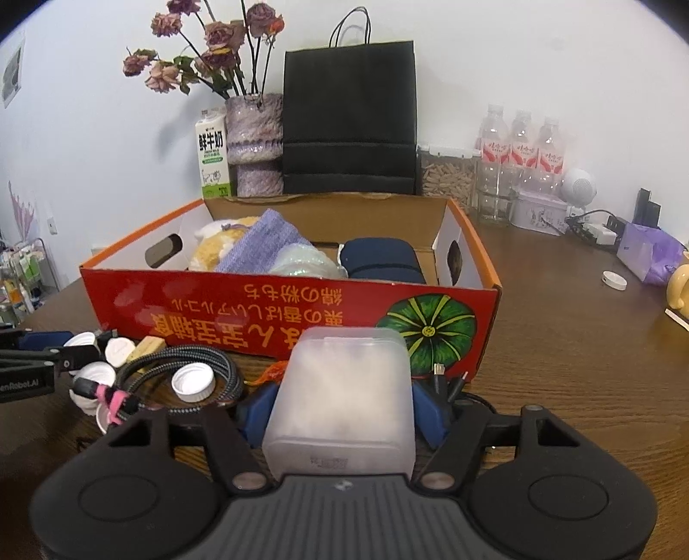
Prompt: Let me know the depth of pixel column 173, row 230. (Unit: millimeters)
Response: 331 mm

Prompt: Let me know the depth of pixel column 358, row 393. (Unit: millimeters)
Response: 116 mm

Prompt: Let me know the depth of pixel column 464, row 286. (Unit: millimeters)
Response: 218 mm

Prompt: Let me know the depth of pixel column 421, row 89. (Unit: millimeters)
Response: 522 mm

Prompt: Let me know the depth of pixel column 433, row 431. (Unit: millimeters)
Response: 96 mm

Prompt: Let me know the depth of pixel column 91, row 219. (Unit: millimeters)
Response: 922 mm

